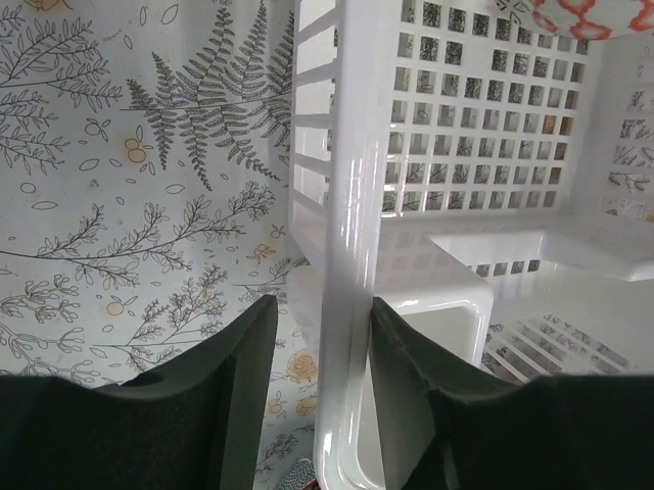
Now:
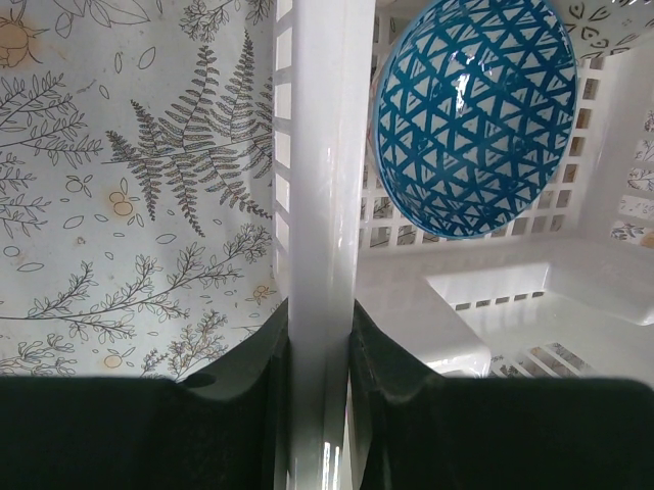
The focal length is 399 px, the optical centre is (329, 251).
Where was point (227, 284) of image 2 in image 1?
[229, 239]
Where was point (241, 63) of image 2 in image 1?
[255, 28]
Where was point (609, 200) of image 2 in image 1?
[590, 186]
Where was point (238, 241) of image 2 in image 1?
[243, 198]
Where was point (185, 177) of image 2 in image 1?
[197, 130]
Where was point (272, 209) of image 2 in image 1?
[276, 169]
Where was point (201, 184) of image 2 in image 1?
[212, 138]
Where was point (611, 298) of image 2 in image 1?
[592, 269]
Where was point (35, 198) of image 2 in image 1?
[55, 137]
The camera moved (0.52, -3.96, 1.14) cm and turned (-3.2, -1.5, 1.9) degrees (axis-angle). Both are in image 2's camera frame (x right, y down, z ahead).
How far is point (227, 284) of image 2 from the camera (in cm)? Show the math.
Match in image 1: (229, 239)
Lens distortion: small
With the camera's turn undone = (229, 239) rotated by (3.2, 1.5, -1.9) degrees = (239, 220)
Shift in y = 220 − 284 = -64 px
Pixels from centre = 220 − 251 = -31 px
Depth = (focal length × move down − pixels from centre × move ahead) / shift = (399 × (-3.96) − (-31) × 1.14) / (-64) = (-1580.04 − (-35.34)) / (-64) = -1544.7 / (-64) = 24.1 cm
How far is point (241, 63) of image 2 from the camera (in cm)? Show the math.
Match in image 1: (255, 28)
Lens distortion: small
With the camera's turn undone = (255, 28) rotated by (3.2, 1.5, -1.9) degrees = (256, 1)
Shift in y = 1 − 63 = -62 px
Pixels from centre = 1 − 251 = -250 px
Depth = (focal length × move down − pixels from centre × move ahead) / shift = (399 × (-3.96) − (-250) × 1.14) / (-62) = (-1580.04 − (-285)) / (-62) = -1295.04 / (-62) = 20.9 cm
